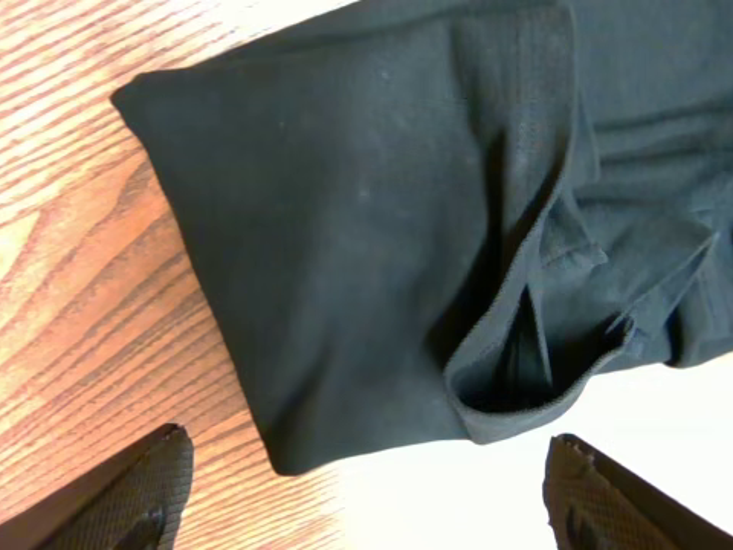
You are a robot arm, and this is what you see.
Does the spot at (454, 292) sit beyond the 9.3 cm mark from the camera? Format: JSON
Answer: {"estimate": true}
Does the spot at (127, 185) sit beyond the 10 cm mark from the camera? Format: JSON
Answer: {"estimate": true}
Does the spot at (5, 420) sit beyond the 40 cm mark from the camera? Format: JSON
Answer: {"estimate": false}
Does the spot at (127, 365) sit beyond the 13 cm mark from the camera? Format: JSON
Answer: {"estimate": true}
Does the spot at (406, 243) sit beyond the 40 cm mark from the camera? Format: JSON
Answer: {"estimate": false}
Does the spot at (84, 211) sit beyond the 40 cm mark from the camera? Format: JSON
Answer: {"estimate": false}
